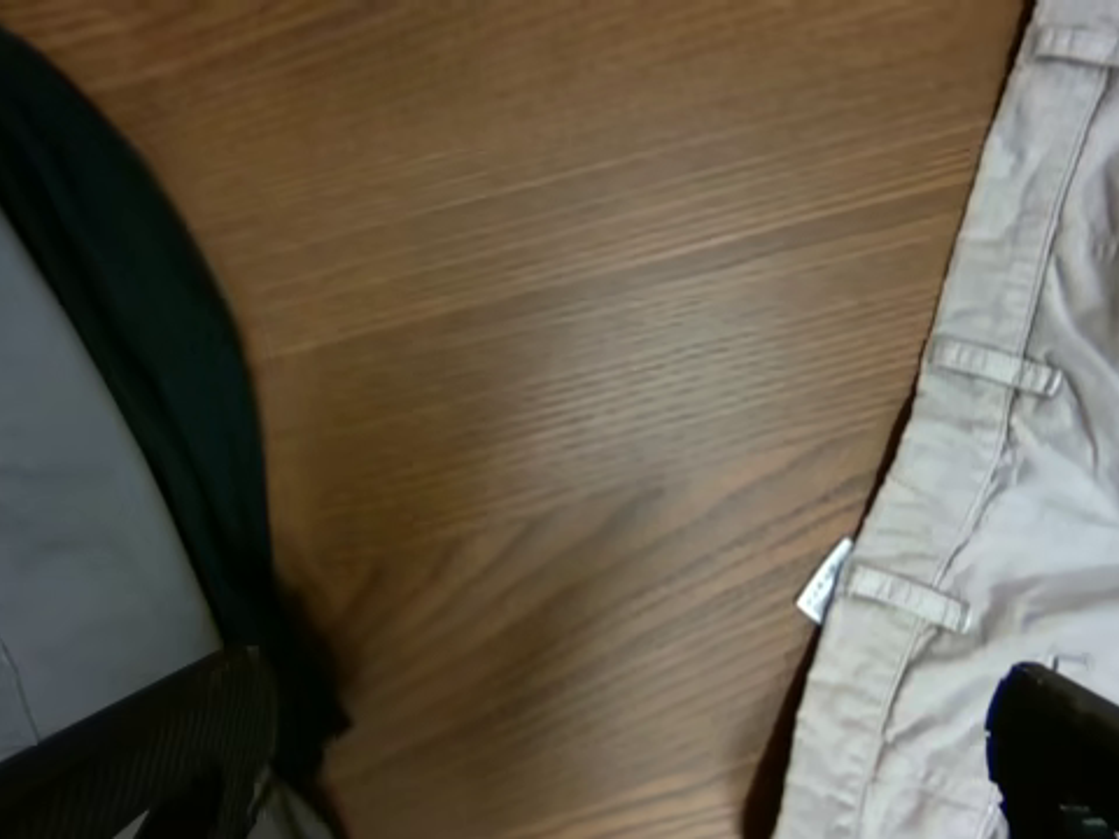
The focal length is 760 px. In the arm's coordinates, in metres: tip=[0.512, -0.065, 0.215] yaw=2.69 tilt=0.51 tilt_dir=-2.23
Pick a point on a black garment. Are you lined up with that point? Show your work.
Black garment: at (145, 350)
Spot straight below the gripper: (575, 527)
Error right in the picture ≈ -0.155 m
Error up in the picture ≈ 0.066 m
Picture right, in the arm's axes = (cos(yaw), sin(yaw)) = (cos(2.69), sin(2.69)) = (-0.900, 0.436)
Picture up, in the arm's axes = (-sin(yaw), cos(yaw)) = (-0.436, -0.900)
Move = error right · picture right + error up · picture up = -0.155 · (-0.900, 0.436) + 0.066 · (-0.436, -0.900) = (0.111, -0.127) m
Goal = tip + move = (0.512, -0.065) + (0.111, -0.127) = (0.623, -0.192) m
Distance to move = √(0.111² + (-0.127)²) = 0.169 m
Lined up (within 0.02 m)? 0.169 ≥ 0.02, so no
